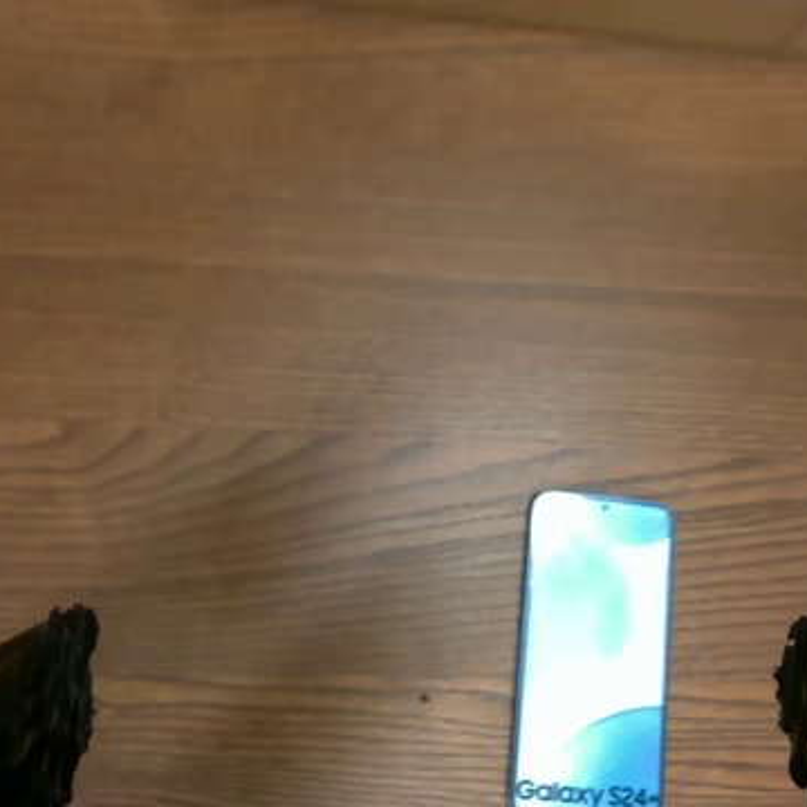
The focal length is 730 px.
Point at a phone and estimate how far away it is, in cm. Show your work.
Position in the image: (590, 713)
Opposite edges: (520, 647), (665, 655)
Apparent size = sqrt((665 - 520)^2 + (655 - 647)^2) = 145 px
True size: about 7.4 cm
Depth = focal length * true size / apparent size = 730 * 7.4 / 145 = 37.3 cm
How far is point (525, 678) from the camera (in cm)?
35.8
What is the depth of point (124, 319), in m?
0.377
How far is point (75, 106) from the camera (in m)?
0.397
